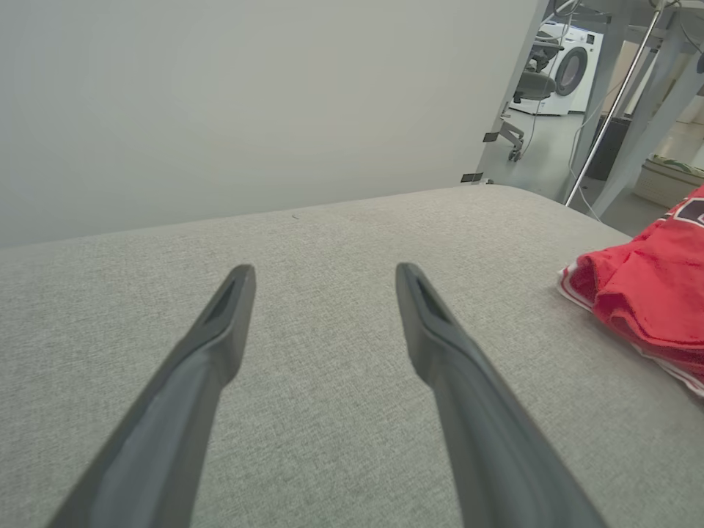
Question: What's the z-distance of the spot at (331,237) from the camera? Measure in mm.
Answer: Roughly 346 millimeters.

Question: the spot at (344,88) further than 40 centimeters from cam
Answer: Yes.

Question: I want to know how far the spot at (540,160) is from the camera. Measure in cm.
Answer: Roughly 221.2 centimeters.

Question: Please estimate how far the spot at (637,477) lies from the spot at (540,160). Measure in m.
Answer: Roughly 2.344 meters.

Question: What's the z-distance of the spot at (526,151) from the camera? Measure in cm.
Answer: Roughly 234.6 centimeters.

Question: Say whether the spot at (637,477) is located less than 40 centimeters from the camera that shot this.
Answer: Yes.

